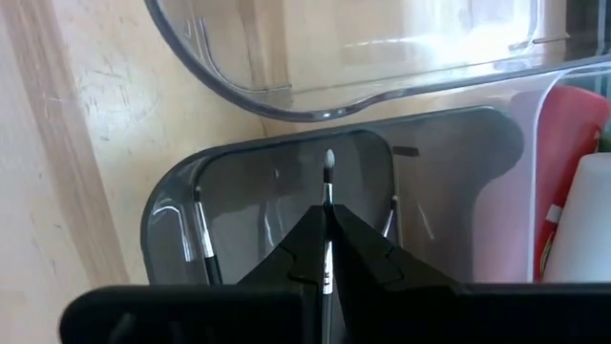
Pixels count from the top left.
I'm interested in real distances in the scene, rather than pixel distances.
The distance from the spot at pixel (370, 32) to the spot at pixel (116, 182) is 16.0cm.
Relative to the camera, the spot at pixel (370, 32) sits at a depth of 18.1cm.
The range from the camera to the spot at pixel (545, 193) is 17.0cm.
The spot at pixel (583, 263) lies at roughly 14.9cm from the camera.
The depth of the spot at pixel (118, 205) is 15.5cm.
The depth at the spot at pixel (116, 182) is 15.3cm.
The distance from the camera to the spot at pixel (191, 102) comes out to 15.8cm.
